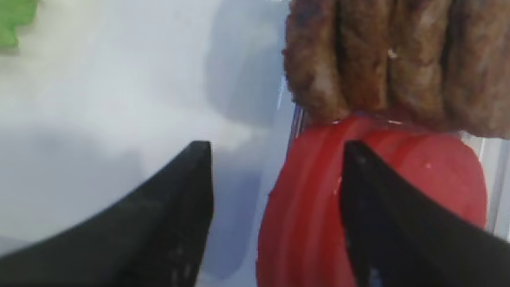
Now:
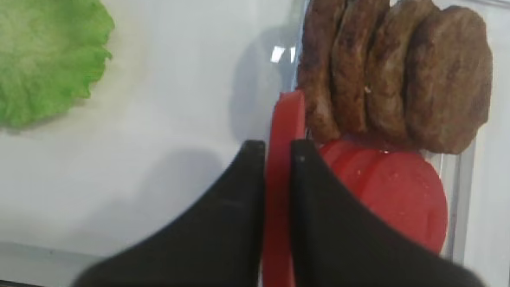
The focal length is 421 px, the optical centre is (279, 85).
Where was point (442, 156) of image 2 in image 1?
[486, 137]
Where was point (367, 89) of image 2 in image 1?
[392, 53]
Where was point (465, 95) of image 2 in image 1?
out of view
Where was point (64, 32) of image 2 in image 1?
out of view
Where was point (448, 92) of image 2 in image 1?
[507, 57]
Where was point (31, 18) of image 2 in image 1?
out of view
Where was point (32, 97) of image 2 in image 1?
out of view
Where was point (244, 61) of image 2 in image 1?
[230, 7]
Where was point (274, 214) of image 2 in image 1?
moved
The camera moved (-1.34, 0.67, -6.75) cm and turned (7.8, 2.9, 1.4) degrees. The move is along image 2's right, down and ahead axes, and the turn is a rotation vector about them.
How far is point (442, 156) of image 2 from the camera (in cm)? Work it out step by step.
Match in image 1: (486, 137)
Lens distortion: small
Corrected for the turn = (486, 137) rotated by (-7.8, -2.9, -1.4) degrees = (467, 190)
Shift in y = 190 - 156 = 34 px
Pixels from centre = 190 - 85 = 105 px
Depth = (focal length · move down - pixels from centre · move ahead) / shift = (421 · 0.67 - 105 · (-6.75)) / 34 = (282.07 - (-708.75)) / 34 = 990.82 / 34 = 29.1 cm
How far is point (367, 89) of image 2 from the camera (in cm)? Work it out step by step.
Match in image 1: (392, 53)
Lens distortion: small
Corrected for the turn = (392, 53) rotated by (-7.8, -2.9, -1.4) degrees = (369, 108)
Shift in y = 108 - 89 = 19 px
Pixels from centre = 108 - 85 = 23 px
Depth = (focal length · move down - pixels from centre · move ahead) / shift = (421 · 0.67 - 23 · (-6.75)) / 19 = (282.07 - (-155.25)) / 19 = 437.32 / 19 = 23.0 cm
